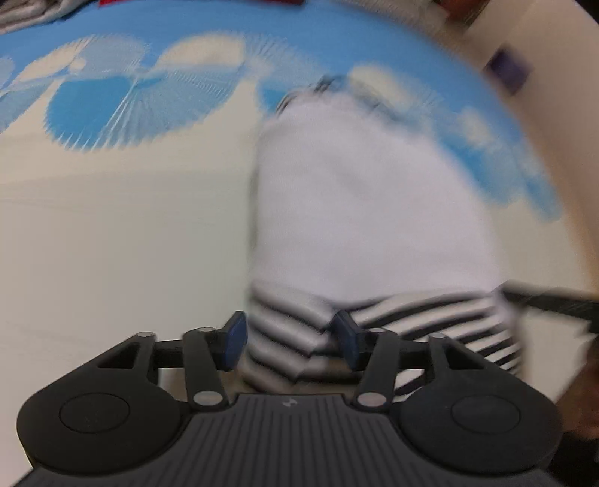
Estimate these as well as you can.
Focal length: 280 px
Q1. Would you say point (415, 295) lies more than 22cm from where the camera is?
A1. Nope.

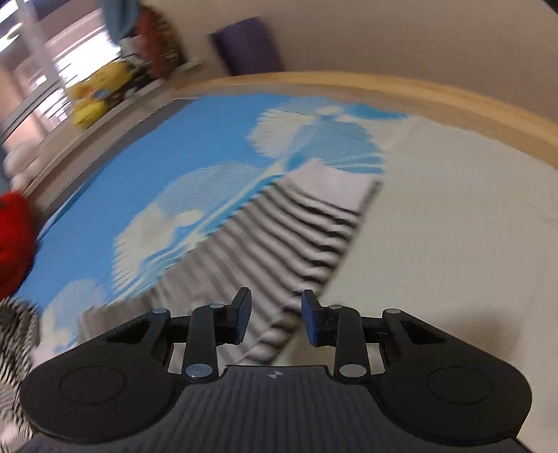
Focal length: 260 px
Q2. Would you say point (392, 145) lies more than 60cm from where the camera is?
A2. Nope.

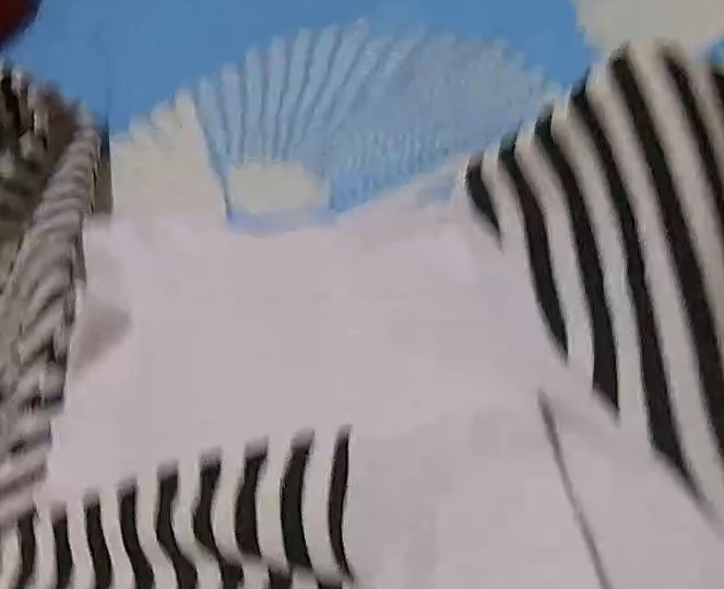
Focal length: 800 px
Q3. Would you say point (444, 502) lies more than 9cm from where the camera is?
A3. Yep.

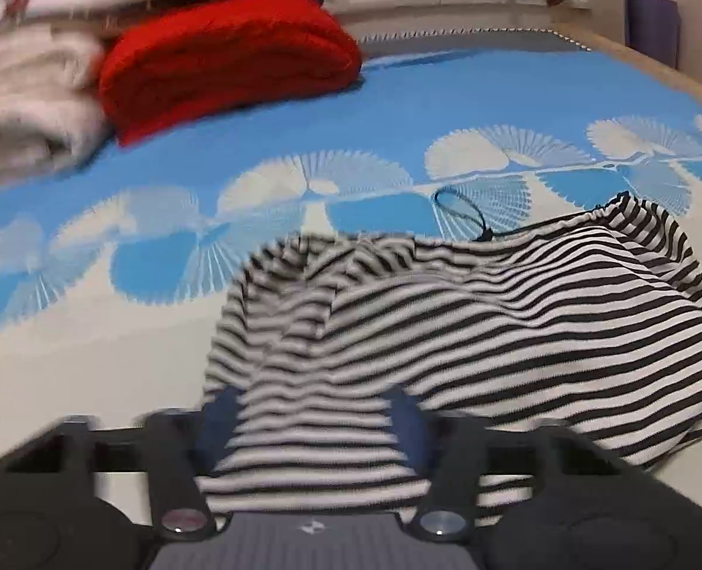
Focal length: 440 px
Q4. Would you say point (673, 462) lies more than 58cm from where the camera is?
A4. Nope.

